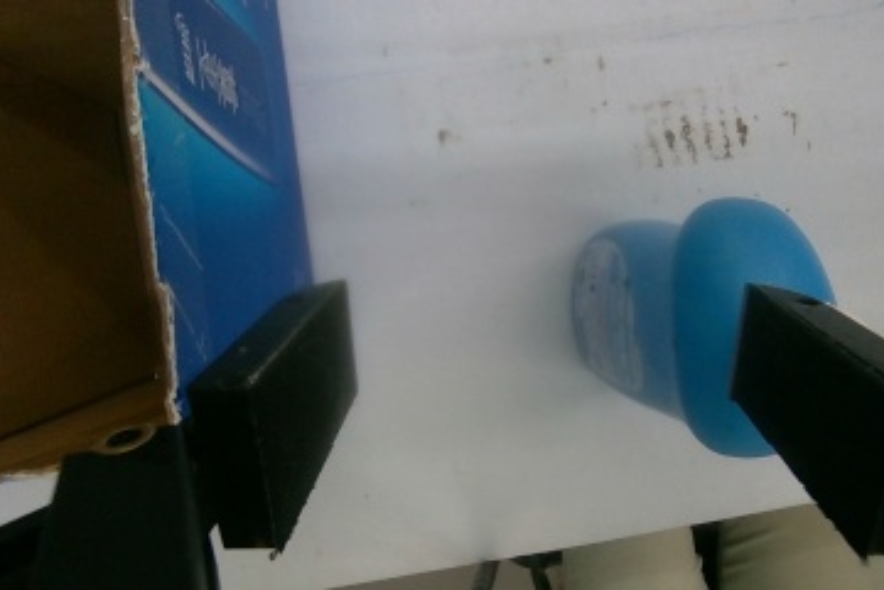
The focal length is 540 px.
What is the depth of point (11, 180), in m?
0.216
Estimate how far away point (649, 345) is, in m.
0.193
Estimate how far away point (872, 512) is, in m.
0.073
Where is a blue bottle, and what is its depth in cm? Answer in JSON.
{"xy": [661, 276], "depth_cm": 18.3}
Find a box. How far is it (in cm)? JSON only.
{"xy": [79, 192], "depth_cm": 25.6}
